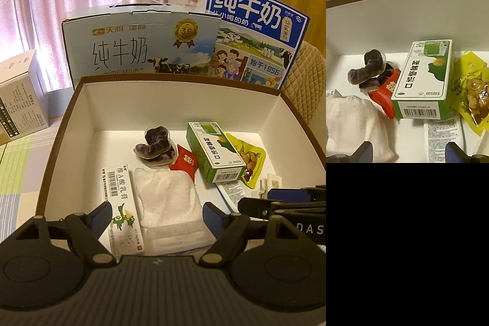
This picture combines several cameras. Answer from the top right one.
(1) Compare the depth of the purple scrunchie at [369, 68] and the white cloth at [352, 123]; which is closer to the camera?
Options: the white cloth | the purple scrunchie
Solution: the white cloth
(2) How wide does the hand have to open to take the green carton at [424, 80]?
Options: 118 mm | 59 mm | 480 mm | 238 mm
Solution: 59 mm
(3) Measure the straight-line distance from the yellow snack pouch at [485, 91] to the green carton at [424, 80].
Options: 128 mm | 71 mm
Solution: 71 mm
